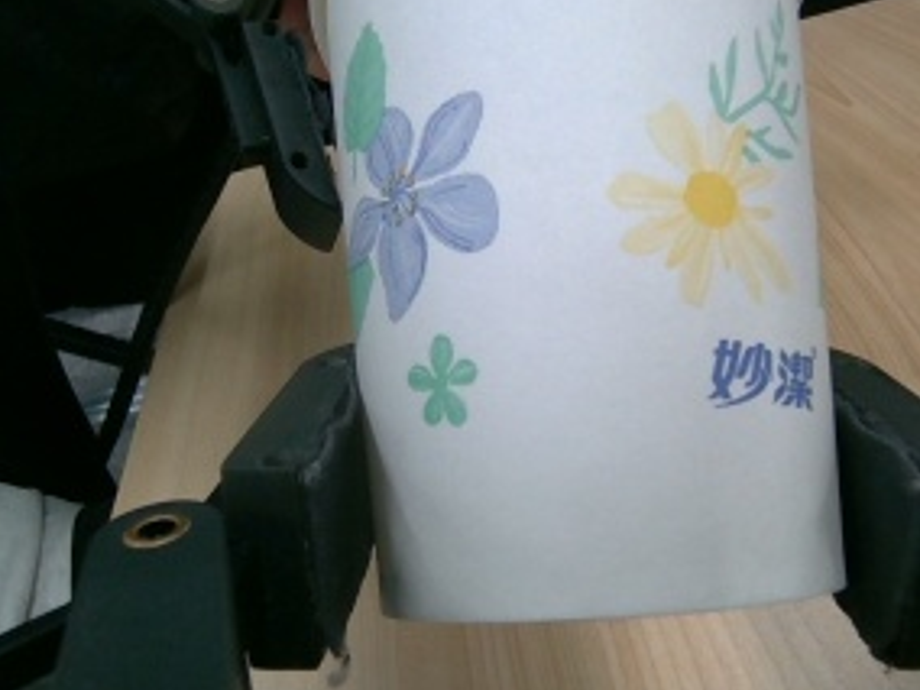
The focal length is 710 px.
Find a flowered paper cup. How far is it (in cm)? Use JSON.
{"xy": [575, 150], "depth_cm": 6.9}
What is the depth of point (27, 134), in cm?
30.5
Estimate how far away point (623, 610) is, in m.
0.067
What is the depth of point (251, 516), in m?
0.067
